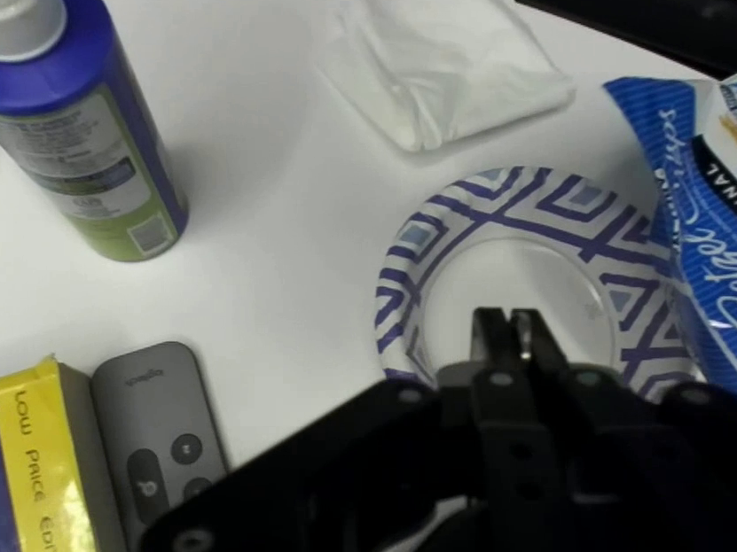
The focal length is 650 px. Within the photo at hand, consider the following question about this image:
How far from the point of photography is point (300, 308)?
12.39 inches

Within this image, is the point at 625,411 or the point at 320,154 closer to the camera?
the point at 625,411

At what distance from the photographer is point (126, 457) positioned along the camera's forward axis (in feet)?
0.920

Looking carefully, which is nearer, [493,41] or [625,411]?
[625,411]

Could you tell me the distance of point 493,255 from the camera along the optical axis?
32.8 cm

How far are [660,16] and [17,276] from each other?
390 mm

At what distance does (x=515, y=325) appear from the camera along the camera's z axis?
0.156 metres

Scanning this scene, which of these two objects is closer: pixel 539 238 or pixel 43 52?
pixel 43 52

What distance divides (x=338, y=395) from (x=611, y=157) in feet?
0.652

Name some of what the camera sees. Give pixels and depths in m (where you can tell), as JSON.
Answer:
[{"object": "patterned paper plate", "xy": [427, 269]}, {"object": "spray bottle", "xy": [81, 136], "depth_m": 0.209}]

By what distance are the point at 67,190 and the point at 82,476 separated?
106 millimetres

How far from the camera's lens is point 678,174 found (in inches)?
10.27

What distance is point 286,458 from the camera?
4.06 inches

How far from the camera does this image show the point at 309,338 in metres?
0.310

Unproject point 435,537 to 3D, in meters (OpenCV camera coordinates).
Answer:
(0.009, 0.036, 0.090)

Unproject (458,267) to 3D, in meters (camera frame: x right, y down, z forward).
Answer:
(0.045, -0.004, 0.326)

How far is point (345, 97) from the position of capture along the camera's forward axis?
1.157 feet

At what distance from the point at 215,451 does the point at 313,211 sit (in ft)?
0.410
